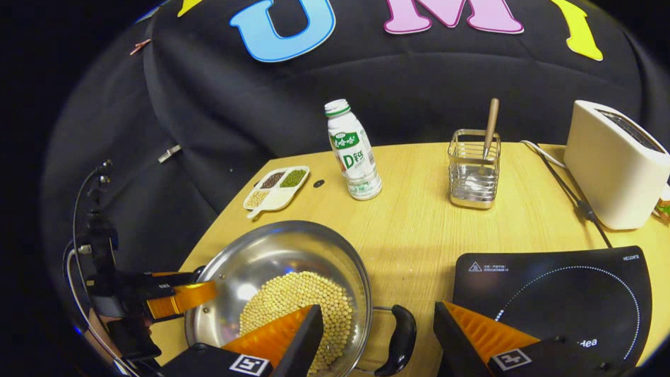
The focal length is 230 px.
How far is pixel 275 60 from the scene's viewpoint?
58.2 cm

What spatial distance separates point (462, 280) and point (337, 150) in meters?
0.288

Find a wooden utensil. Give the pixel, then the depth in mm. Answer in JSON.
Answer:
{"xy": [492, 123], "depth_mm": 293}

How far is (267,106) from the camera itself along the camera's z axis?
2.274 ft

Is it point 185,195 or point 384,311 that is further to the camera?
point 185,195

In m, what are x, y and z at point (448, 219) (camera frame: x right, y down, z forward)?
(0.174, 0.052, 0.314)

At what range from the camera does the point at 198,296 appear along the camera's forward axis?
0.780ft

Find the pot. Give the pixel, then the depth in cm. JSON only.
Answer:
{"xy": [274, 261], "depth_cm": 32.1}

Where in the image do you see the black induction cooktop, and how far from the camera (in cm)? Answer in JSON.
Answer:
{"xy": [556, 289], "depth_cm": 11.7}

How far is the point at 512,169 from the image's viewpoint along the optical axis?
347 mm

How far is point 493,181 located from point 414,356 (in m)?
0.283

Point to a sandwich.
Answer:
[668, 208]

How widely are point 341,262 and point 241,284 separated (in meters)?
0.174

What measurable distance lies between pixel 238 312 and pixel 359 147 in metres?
0.352

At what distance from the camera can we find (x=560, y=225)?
8.16 inches

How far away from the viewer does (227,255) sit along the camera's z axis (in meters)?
0.311

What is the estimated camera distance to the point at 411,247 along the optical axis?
29.8cm

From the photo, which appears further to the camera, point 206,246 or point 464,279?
point 206,246

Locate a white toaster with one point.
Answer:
(616, 166)

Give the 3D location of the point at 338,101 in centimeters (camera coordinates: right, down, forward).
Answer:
(0.1, -16.1, 34.6)

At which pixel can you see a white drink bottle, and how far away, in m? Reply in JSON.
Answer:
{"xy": [352, 152], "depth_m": 0.369}

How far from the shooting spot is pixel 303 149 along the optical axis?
788 millimetres
